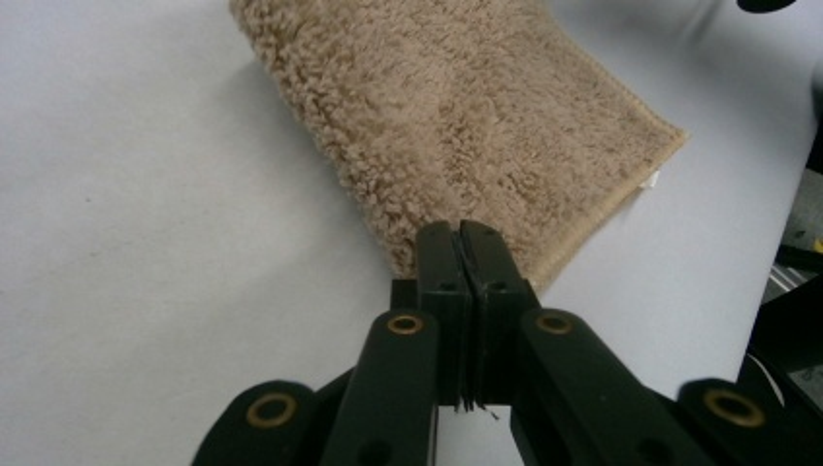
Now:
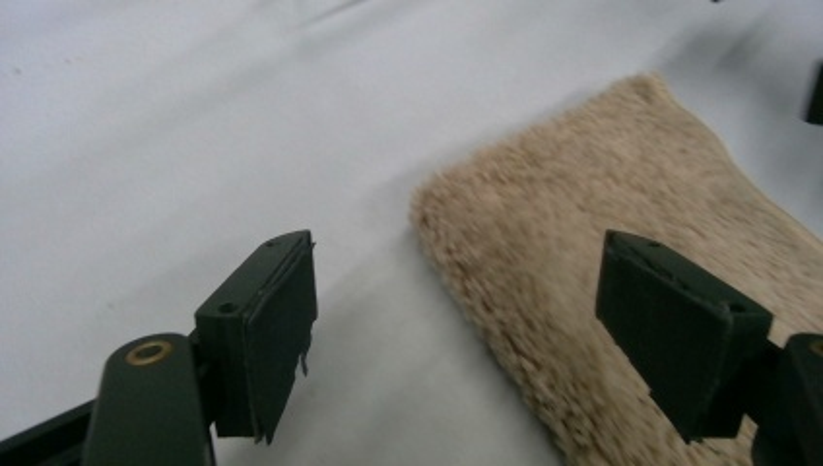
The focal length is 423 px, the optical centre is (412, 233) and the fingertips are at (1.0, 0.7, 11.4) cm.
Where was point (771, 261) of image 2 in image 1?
[572, 93]
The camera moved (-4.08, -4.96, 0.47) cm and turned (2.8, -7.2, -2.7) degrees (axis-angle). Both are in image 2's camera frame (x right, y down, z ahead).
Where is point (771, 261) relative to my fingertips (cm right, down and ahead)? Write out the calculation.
In image 1: (572, 93)
Lens distortion: small
With the camera's turn undone = (572, 93) rotated by (-2.8, 7.2, 2.7) degrees = (640, 117)
Parallax in y = 117 - 261 = -144 px
Pixels from centre = 117 - 233 = -116 px
Depth = (focal length · move down - pixels from centre · move ahead) / parallax = (423 · (-4.96) - (-116) · 0.47) / (-144) = (-2098.08 - (-54.52)) / (-144) = -2043.56 / (-144) = 14.2 cm
Right of the camera ≈ 12.2 cm
Down from the camera ≈ 0.9 cm
From the fingertips = (right, down, depth) - fingertips = (12.2, 0.9, 14.2) - (1.0, 0.7, 11.4) = (11.2, 0.2, 2.8) cm
Would closing now pinch that exact spot? no
